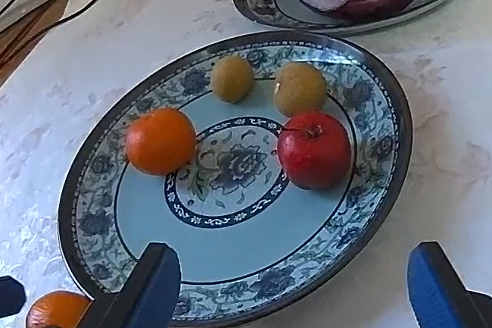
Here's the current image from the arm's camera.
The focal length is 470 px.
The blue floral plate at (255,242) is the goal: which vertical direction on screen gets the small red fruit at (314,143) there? down
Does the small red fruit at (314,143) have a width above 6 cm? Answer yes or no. no
